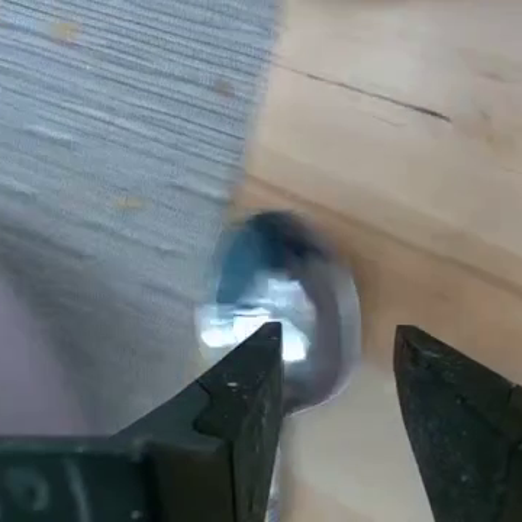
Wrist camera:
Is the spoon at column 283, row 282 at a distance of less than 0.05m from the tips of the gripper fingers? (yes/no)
yes
